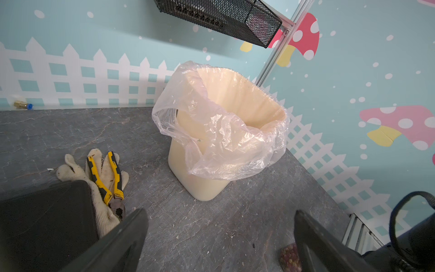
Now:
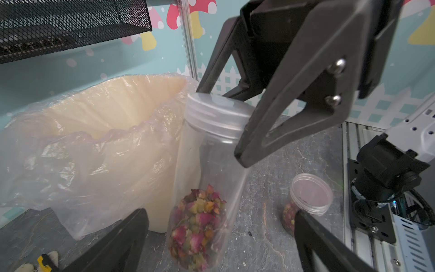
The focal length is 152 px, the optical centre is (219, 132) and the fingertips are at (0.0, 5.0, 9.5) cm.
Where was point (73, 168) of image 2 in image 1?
[228, 137]
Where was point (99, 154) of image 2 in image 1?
[245, 140]
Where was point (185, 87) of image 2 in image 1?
[284, 119]
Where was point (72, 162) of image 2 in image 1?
[230, 133]
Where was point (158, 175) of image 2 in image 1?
[250, 169]
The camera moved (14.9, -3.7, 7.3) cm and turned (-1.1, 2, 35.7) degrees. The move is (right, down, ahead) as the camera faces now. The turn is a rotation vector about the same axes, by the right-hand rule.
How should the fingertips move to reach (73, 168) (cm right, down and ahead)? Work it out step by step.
In image 1: (228, 137)
Lens distortion: small
With the camera's turn undone = (228, 137) rotated by (1.1, -2, -35.7) degrees = (223, 130)
Parallax in x = 223 - 73 = 150 px
Pixels from centre = 223 - 219 = 4 px
Depth = (focal length × move right - pixels from centre × move ahead) / parallax = (152 × 14.9 - 4 × 7.3) / 150 = (2264.8 - 29.2) / 150 = 2235.6 / 150 = 14.9 cm
Right of the camera ≈ -14.4 cm
Down from the camera ≈ 3.4 cm
Offset = (right, down, depth) - fingertips = (-14.4, 3.4, 14.9) - (0.0, 5.0, 9.5) = (-14.4, -1.6, 5.4) cm
Would the fingertips close on that exact spot? no
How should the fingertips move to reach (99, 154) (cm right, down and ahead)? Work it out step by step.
In image 1: (245, 140)
Lens distortion: small
With the camera's turn undone = (245, 140) rotated by (1.1, -2, -35.7) degrees = (239, 122)
Parallax in x = 239 - 99 = 140 px
Pixels from centre = 239 - 219 = 20 px
Depth = (focal length × move right - pixels from centre × move ahead) / parallax = (152 × 14.9 - 20 × 7.3) / 140 = (2264.8 - 146) / 140 = 2118.8 / 140 = 15.1 cm
Right of the camera = (x - centre x) × depth / focal length = (99 - 219) × 15.1 / 152 = -11.9 cm
Down from the camera = (y - centre y) × depth / focal length = (154 - 132) × 15.1 / 152 = 2.2 cm
Offset = (right, down, depth) - fingertips = (-11.9, 2.2, 15.1) - (0.0, 5.0, 9.5) = (-11.9, -2.8, 5.6) cm
Would the fingertips close on that exact spot? no
